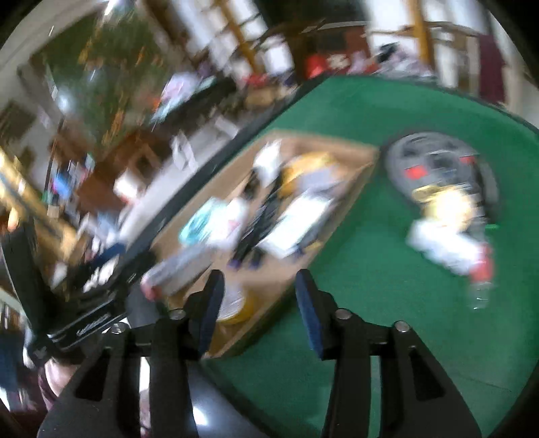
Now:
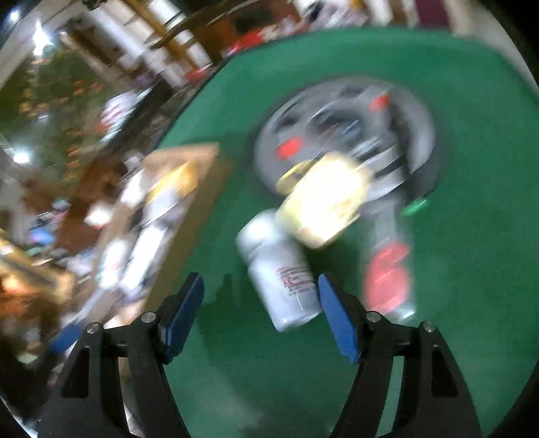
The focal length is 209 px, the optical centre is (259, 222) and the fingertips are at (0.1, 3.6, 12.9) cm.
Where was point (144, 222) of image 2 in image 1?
[292, 189]
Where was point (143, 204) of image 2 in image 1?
[280, 174]
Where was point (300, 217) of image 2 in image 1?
[439, 218]
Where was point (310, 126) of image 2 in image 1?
[429, 161]
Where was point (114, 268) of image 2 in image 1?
[233, 227]
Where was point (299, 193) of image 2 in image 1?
[440, 203]
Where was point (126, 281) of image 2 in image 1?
[273, 239]
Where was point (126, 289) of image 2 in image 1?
[270, 247]
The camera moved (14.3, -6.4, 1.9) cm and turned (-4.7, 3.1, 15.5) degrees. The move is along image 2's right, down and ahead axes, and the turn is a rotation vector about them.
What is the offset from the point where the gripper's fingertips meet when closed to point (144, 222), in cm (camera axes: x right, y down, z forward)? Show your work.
In image 1: (292, 189)
Lens distortion: too large to triangulate
Depth by eye ≈ 21.1 cm
Right of the camera ≈ -13.0 cm
Down from the camera ≈ 0.0 cm
Offset = (right, down, depth) − fingertips = (-13.0, 0.0, 21.1) − (0.1, 3.6, 12.9) = (-13.1, -3.6, 8.2) cm
If I closed now, would that point be between the fingertips? no
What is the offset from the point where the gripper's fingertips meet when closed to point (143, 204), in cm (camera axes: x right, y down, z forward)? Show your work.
In image 1: (280, 174)
Lens distortion: too large to triangulate
Depth by eye ≈ 24.3 cm
Right of the camera ≈ -15.2 cm
Down from the camera ≈ -2.5 cm
Offset = (right, down, depth) − fingertips = (-15.2, -2.5, 24.3) − (0.1, 3.6, 12.9) = (-15.3, -6.1, 11.4) cm
If I closed now, would that point be between the fingertips? no
